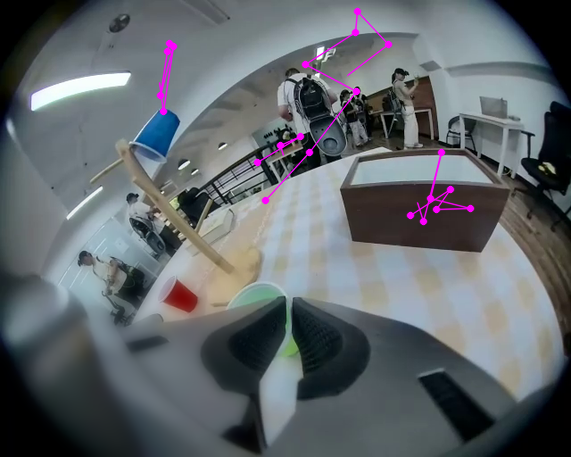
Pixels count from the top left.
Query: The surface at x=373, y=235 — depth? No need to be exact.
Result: approximately 7 inches
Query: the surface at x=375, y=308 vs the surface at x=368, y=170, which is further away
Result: the surface at x=368, y=170
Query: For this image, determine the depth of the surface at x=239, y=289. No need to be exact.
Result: approximately 9 inches
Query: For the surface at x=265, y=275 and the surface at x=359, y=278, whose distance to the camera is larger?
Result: the surface at x=265, y=275
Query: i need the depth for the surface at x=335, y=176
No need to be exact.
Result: approximately 17 inches
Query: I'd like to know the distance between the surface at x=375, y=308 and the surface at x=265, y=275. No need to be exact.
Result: approximately 7 inches
